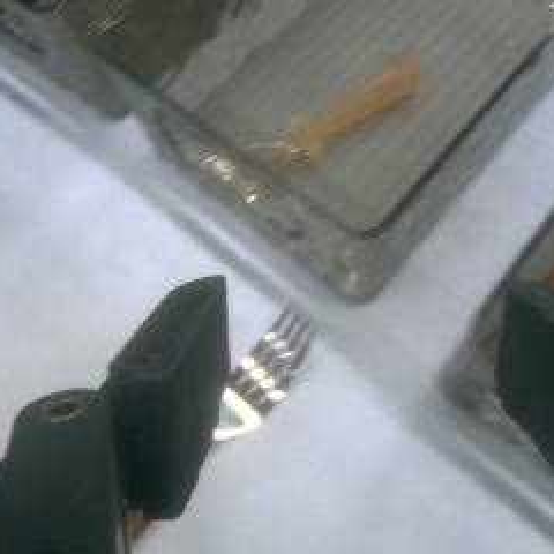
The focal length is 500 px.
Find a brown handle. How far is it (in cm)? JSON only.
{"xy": [398, 81], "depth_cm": 27.0}
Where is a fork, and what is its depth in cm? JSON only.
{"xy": [261, 375], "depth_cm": 23.0}
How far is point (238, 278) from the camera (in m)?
0.248
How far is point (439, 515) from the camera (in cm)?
20.5
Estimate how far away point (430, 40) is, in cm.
29.8
